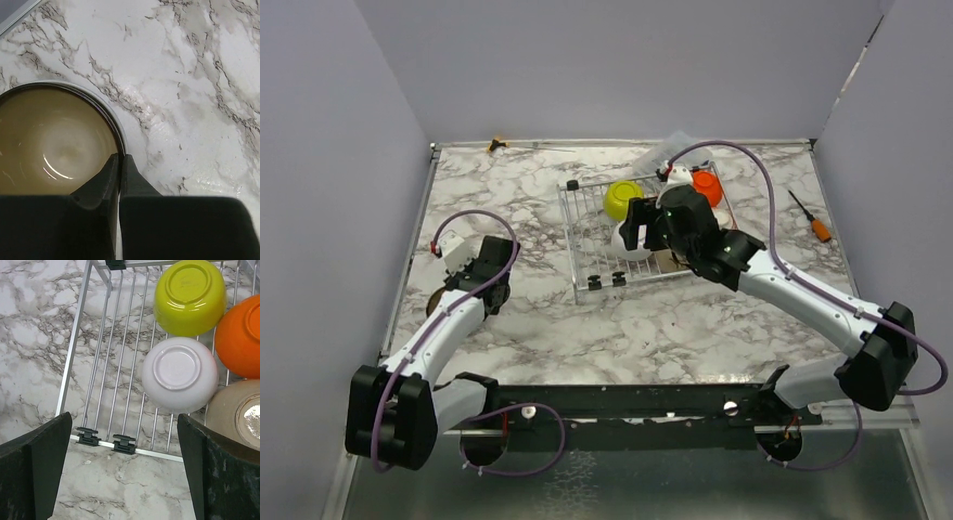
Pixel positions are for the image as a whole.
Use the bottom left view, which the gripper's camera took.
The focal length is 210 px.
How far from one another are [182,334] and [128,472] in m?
0.241

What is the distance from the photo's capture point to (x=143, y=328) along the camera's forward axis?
0.399m

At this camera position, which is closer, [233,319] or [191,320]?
[233,319]

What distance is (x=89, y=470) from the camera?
1.246 feet

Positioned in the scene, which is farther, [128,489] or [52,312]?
[52,312]

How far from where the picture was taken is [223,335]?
0.921 feet

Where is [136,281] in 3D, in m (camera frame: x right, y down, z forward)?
(0.013, -0.216, 0.422)

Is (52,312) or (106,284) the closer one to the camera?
(106,284)

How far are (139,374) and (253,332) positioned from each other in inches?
7.57

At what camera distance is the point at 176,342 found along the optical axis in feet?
0.925

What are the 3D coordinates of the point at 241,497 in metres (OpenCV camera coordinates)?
(0.033, 0.032, 0.062)

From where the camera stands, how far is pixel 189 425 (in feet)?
0.381

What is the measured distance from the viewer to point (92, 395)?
405 millimetres

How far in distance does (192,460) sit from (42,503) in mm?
78

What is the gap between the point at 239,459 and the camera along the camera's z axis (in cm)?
6.8

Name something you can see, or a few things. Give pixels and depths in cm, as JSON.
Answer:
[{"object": "round lime-yellow bowl", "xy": [190, 295], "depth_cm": 28.2}, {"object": "small white bowl", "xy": [179, 373], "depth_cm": 26.7}]

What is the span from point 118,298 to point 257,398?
32.1 centimetres

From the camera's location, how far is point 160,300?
0.300m
